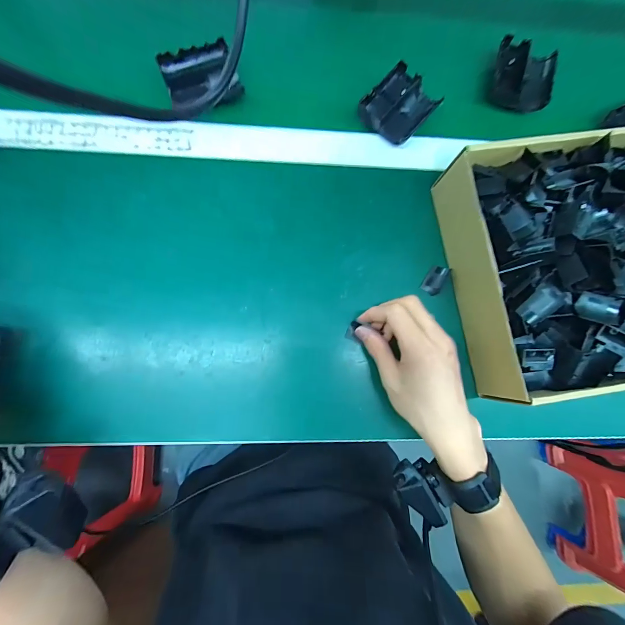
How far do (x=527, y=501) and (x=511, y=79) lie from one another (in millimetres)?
1232

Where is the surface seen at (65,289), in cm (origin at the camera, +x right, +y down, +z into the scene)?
(-26.2, -2.5, 34.0)

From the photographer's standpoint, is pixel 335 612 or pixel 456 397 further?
pixel 456 397

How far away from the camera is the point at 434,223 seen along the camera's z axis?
358mm

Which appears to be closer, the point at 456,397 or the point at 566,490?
the point at 456,397

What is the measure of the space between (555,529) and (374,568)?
1044 mm

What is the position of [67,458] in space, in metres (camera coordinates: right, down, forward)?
(-0.454, 0.271, 0.594)

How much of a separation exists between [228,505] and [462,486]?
0.867ft

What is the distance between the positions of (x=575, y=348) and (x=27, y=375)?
0.49 m

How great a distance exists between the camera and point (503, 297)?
10.83 inches

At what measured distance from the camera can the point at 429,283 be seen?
345 mm

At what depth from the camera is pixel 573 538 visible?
35.25 inches

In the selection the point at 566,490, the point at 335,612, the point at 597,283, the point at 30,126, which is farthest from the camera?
the point at 566,490

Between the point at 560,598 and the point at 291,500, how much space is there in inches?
10.81

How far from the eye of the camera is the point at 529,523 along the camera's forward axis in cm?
105.9

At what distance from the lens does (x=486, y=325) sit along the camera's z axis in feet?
0.98

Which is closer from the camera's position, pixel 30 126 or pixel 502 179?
pixel 502 179

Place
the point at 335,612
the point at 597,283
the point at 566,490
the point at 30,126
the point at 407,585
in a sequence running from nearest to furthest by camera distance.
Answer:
the point at 335,612
the point at 407,585
the point at 597,283
the point at 30,126
the point at 566,490

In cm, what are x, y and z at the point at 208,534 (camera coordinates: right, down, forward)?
(-11.3, 24.2, 34.9)

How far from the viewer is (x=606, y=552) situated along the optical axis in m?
0.81

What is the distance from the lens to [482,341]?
0.31 m

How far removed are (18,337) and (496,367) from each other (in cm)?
45.0

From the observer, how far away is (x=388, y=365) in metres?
0.30
